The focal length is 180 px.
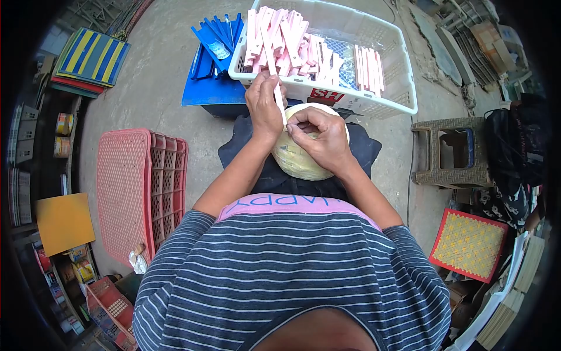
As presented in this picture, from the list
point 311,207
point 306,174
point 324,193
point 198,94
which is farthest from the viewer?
point 198,94

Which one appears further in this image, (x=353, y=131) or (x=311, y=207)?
(x=353, y=131)

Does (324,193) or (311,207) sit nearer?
(311,207)

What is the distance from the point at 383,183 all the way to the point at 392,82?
1.791ft

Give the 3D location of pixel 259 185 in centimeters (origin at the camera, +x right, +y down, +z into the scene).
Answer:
(-5.2, 1.3, 40.1)

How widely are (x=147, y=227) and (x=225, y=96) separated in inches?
21.43

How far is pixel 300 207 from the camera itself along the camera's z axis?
220 mm

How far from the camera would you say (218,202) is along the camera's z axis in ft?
0.928

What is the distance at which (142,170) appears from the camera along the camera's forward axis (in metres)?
0.495

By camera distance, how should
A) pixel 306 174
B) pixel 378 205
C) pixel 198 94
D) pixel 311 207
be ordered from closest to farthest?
pixel 311 207
pixel 378 205
pixel 306 174
pixel 198 94

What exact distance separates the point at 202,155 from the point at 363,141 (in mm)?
706

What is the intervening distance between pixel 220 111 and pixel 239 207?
65.3 centimetres

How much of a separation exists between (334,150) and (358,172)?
6.3 centimetres

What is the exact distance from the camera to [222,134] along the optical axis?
799 mm

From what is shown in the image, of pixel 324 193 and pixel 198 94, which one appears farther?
pixel 198 94

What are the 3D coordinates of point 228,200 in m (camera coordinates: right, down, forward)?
(-0.090, 0.033, 0.285)

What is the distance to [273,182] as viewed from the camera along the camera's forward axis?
40.4 centimetres

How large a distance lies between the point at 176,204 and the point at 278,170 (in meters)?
0.601

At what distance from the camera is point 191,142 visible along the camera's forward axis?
798 mm

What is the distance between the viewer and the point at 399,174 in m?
0.838

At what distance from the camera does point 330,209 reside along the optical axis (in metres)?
0.217

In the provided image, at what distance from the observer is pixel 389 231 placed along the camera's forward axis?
271 mm

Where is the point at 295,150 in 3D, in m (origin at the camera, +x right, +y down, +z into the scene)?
(0.022, -0.053, 0.317)
